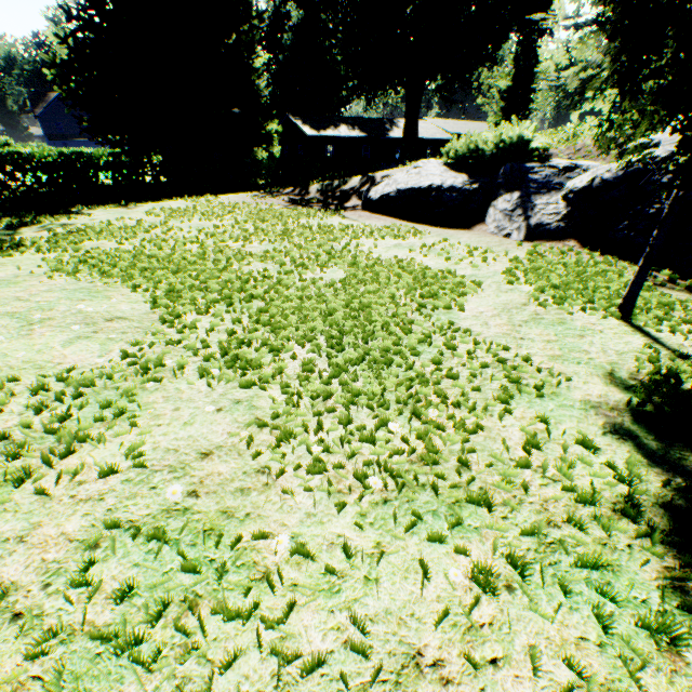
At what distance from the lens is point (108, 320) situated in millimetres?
3752

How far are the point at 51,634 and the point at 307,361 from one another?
213cm

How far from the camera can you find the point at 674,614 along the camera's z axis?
147cm

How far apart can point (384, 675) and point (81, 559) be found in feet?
4.53

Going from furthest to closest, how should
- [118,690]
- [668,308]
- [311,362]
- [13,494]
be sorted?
[668,308], [311,362], [13,494], [118,690]

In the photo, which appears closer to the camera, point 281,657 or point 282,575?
point 281,657

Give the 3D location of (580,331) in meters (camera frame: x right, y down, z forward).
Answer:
(2.54, -0.16, 3.75)

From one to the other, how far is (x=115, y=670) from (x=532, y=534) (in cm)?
187

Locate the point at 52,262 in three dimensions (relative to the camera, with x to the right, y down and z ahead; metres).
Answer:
(-4.66, -1.33, 5.49)

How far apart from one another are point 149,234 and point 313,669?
329 inches

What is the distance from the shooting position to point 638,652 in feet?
4.38

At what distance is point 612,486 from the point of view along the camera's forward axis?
2020mm

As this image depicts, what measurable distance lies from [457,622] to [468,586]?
161 millimetres

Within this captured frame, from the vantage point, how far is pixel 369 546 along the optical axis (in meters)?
1.71

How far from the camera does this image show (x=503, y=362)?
3.12 meters

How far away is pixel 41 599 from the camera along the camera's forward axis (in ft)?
4.73

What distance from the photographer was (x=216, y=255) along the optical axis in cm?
601

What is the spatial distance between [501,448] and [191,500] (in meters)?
1.91

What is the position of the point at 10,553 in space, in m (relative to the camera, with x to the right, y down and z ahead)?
(-1.56, 0.96, 1.60)

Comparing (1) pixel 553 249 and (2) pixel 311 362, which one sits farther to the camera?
(1) pixel 553 249

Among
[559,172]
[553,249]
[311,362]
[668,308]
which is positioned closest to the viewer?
[311,362]

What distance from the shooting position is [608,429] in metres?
2.44

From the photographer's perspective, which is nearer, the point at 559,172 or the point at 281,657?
the point at 281,657
